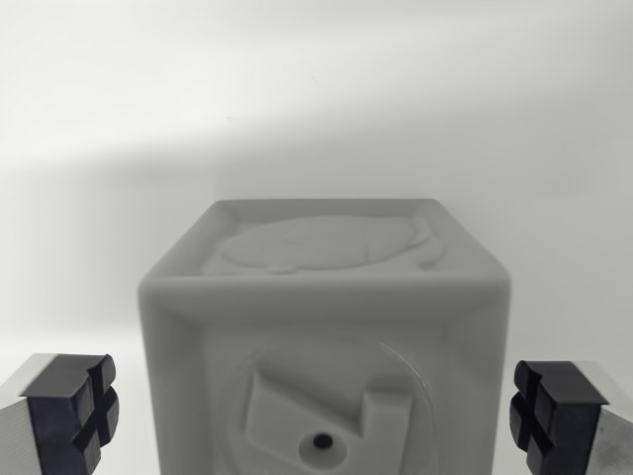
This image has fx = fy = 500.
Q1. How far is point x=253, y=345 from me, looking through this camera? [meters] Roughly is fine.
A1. Point x=253, y=345 lies at roughly 0.08 meters from the camera.

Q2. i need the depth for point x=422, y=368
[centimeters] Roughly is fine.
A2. Point x=422, y=368 sits 8 centimeters from the camera.

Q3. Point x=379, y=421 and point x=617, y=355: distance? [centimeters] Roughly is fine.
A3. A straight line from point x=379, y=421 to point x=617, y=355 would be 9 centimeters long.

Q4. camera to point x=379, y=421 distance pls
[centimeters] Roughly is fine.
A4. Point x=379, y=421 sits 8 centimeters from the camera.

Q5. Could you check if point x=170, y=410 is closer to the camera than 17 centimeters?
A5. yes

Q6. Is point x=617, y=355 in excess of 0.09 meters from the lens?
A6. yes

